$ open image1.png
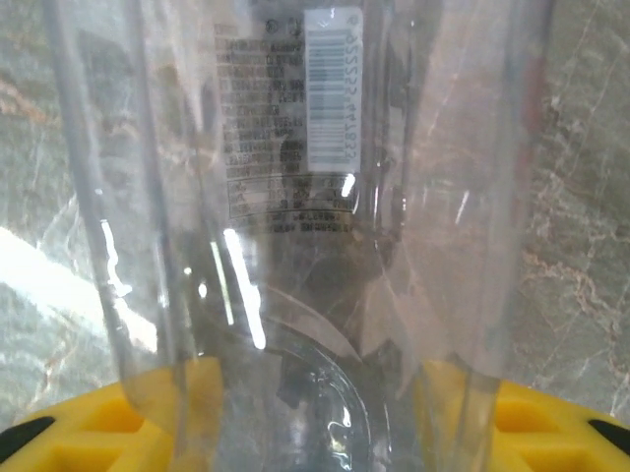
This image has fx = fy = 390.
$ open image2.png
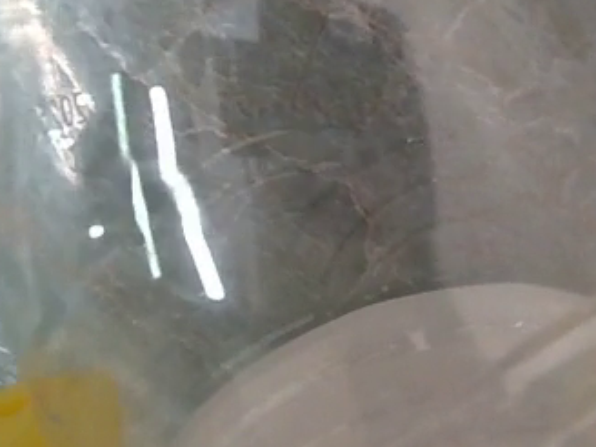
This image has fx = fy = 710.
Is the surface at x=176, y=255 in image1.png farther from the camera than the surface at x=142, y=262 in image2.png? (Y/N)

N.

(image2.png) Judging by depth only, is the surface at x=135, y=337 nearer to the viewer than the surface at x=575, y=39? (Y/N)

N.

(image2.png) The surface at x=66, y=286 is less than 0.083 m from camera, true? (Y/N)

N.

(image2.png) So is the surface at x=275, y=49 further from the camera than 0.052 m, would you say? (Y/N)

Y.

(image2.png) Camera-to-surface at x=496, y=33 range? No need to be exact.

Approx. 0.09 m.

